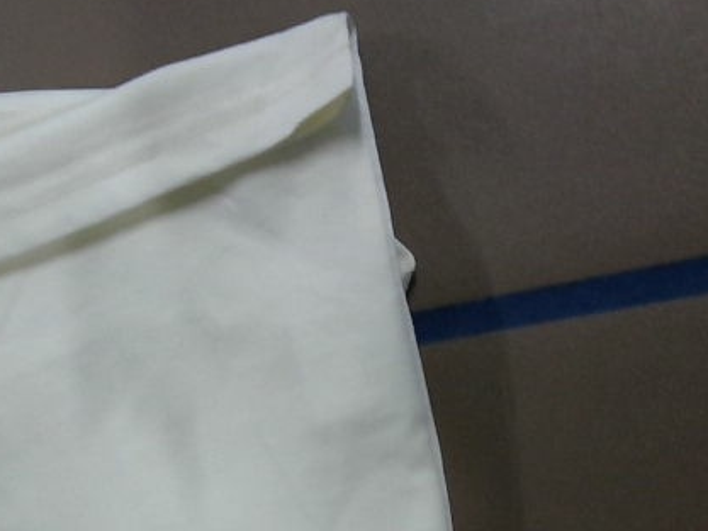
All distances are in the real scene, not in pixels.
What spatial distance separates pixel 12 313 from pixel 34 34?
0.095m

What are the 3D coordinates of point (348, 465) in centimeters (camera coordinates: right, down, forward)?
(-0.1, 5.6, 21.7)

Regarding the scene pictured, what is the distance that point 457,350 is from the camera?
0.222 metres

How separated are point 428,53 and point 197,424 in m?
0.128

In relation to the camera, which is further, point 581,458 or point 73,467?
point 73,467

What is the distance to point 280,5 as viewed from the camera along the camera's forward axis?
0.242 metres

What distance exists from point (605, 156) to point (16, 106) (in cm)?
18.8

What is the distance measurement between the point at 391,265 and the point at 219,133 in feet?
0.210

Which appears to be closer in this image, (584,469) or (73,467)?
(584,469)

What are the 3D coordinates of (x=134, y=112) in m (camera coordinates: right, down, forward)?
(-0.066, -0.046, 0.238)

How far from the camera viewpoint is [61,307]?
9.62 inches

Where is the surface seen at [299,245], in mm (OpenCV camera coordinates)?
(-16, -6, 228)

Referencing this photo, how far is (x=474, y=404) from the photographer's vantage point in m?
0.220

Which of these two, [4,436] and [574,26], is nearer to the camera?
[574,26]

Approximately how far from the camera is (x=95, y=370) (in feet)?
0.782

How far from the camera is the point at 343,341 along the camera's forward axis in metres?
0.220

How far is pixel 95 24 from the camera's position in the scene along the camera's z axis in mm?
260

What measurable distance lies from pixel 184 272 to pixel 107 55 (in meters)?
0.081

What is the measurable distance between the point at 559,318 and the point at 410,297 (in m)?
0.042

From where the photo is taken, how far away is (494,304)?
220mm

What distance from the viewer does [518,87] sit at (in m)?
0.222
